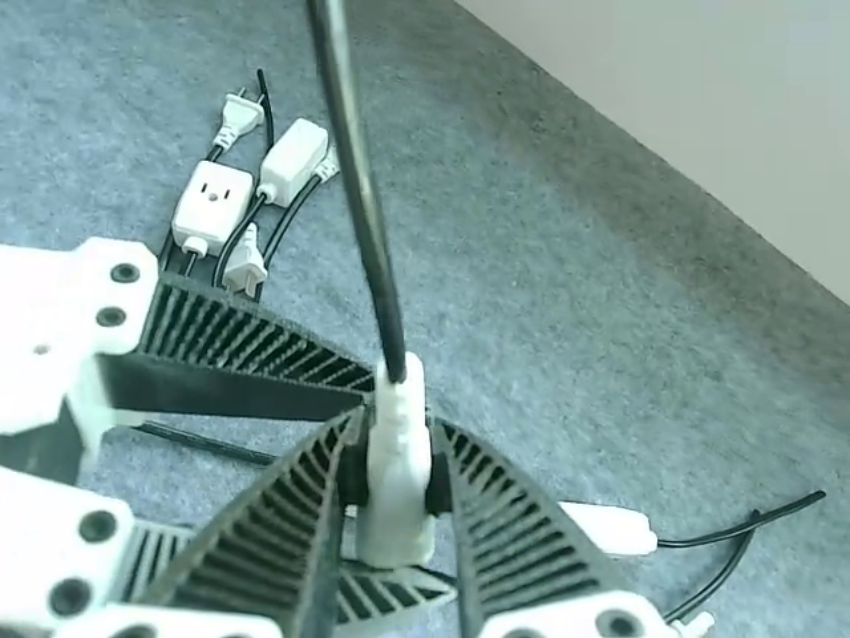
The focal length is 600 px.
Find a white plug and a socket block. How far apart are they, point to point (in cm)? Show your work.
White plug: pixel (395, 480), depth ~ 11.2 cm
Socket block: pixel (210, 202), depth ~ 31.6 cm
Gap in the image plane ~ 14.5 cm
Depth gap = 31.6 - 11.2 = 20.4 cm
Distance = sqrt(gap in the image plane**2 + depth gap**2) = sqrt(14.5**2 + 20.4**2) = 25.0 cm
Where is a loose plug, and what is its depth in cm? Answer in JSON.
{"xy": [241, 116], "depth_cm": 36.5}
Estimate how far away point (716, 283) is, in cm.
42.9
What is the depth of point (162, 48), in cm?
39.0
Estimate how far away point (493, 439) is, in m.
0.32
